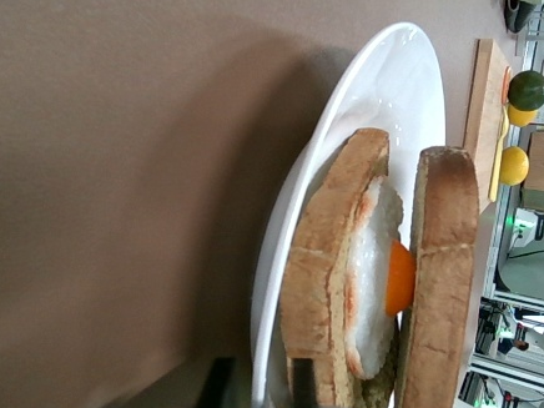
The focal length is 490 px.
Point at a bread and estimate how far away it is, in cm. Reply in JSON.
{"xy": [447, 195], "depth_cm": 17.8}
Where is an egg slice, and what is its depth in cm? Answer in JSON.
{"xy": [369, 326], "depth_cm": 19.9}
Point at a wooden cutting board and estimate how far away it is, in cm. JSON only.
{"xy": [485, 110], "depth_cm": 61.6}
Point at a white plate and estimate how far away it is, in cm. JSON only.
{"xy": [388, 91], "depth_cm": 22.5}
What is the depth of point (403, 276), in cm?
20.6
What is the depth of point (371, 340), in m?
0.204
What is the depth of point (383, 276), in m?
0.203
